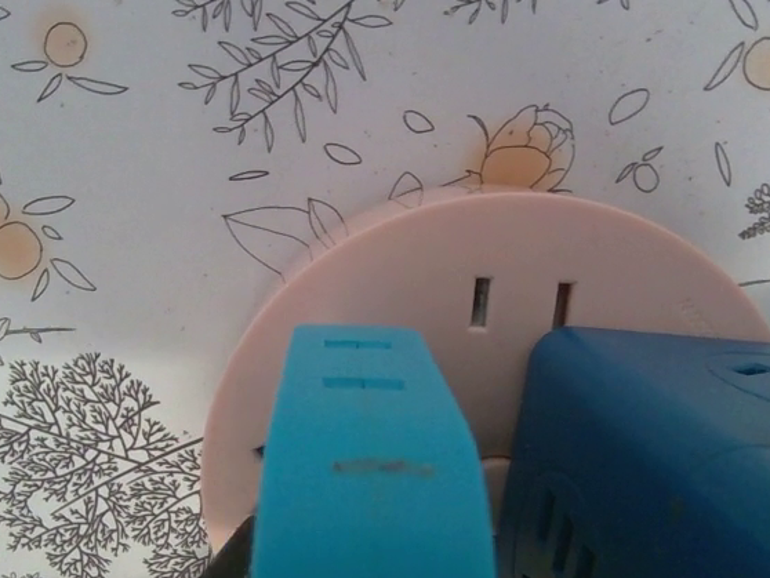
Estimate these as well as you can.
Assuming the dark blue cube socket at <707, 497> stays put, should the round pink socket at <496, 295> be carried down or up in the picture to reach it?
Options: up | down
down
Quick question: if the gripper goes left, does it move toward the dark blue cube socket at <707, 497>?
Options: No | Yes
No
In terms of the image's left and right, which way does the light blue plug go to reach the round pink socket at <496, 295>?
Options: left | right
right
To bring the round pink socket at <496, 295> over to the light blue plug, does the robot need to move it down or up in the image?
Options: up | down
down
